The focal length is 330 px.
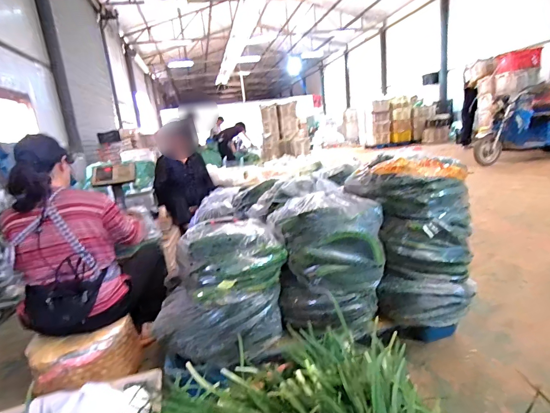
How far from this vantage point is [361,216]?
110.8cm

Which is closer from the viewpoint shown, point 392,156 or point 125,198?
point 392,156

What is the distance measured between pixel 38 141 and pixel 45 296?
1.712 ft

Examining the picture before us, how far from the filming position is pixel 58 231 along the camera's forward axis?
3.738ft

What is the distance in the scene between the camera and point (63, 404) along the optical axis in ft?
3.07

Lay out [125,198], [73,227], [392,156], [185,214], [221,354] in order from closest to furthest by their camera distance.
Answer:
1. [221,354]
2. [73,227]
3. [392,156]
4. [125,198]
5. [185,214]

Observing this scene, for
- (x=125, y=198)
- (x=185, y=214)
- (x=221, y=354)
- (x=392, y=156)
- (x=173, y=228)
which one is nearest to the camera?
(x=221, y=354)

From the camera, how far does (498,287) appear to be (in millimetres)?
1557

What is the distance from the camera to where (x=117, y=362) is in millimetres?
1229

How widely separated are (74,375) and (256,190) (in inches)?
40.70

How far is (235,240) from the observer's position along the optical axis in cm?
109.9

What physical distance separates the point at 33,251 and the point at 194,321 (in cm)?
58.9

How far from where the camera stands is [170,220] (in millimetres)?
2515

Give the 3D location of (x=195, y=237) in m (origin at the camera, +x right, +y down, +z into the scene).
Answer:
(-0.268, 0.105, 1.137)

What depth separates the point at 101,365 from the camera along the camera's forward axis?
1.17m

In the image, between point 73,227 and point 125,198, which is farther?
point 125,198

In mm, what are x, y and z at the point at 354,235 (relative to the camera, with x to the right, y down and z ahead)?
(255, 94, 1078)

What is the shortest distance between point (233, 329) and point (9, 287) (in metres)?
1.52

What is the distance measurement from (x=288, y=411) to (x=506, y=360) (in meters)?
0.96

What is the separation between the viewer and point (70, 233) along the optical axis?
3.775 ft

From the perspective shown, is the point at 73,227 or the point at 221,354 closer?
the point at 221,354

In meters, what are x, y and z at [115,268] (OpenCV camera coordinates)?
(-0.610, 0.239, 1.280)

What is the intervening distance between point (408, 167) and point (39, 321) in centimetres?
137.8
